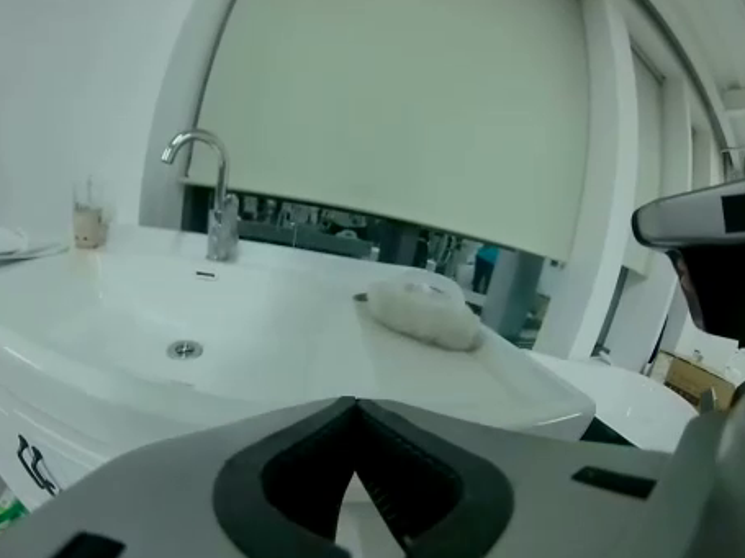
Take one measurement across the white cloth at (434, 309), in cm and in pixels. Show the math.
Physical span ≈ 17.6 cm
Opposite edges: (369, 288), (482, 325)
Apparent span = sqrt((482 - 369)^2 + (325 - 288)^2) = 119 px
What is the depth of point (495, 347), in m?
0.320
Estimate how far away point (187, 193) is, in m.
0.705
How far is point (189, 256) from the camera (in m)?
0.482
